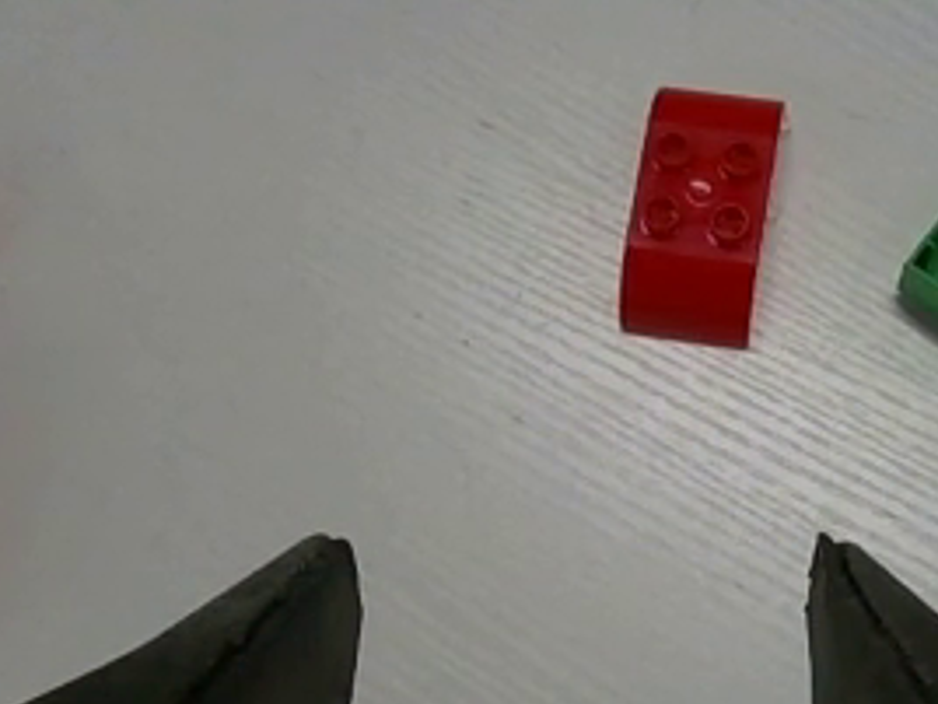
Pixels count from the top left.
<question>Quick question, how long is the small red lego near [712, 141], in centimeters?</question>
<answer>5.9</answer>
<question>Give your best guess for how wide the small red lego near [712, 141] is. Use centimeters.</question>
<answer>3.1</answer>
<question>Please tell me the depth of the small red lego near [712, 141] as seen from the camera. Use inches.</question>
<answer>12.9</answer>
